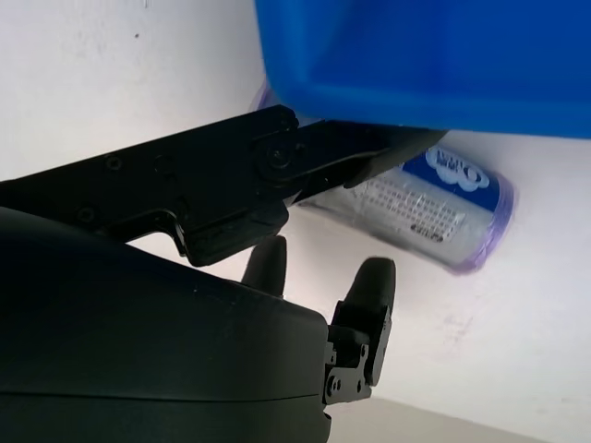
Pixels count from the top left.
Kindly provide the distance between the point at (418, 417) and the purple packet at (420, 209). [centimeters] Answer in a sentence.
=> The segment joining the point at (418, 417) and the purple packet at (420, 209) has a length of 41.5 cm.
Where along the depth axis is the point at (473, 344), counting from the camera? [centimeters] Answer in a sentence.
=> Seen from the camera, the point at (473, 344) lies at a depth of 30.0 cm.
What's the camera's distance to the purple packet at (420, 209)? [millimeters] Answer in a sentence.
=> From where the picture was taken, the purple packet at (420, 209) is about 136 mm away.
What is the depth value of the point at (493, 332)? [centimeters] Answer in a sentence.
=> The camera sees the point at (493, 332) at a depth of 27.8 cm.
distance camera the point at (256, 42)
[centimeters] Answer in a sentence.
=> Relative to the camera, the point at (256, 42) sits at a depth of 15.2 cm.
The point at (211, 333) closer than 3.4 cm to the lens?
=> no
